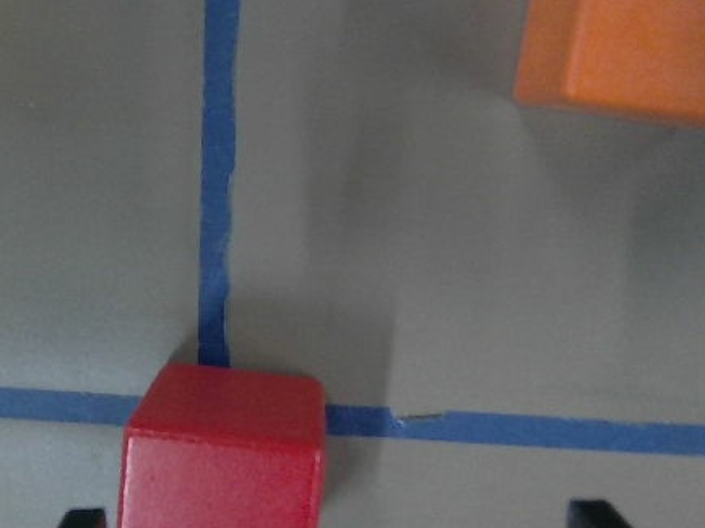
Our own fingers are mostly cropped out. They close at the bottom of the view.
Needed: the hand-frame displacement taking the fingertips to the red block seen at [224, 444]. Give it in metres. Format: JSON Count right and up and forward as positive.
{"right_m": -0.024, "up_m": 0.007, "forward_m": 0.024}
To line the hand up with the orange block seen at [660, 20], how far left or right, and how far up or down? Give it in metres. Format: JSON Positive means right and up.
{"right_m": 0.070, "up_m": 0.105}
What is the forward (approach-axis) distance from the jaw tips to the orange block seen at [660, 20]? Give it in metres. Format: JSON
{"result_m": 0.012}
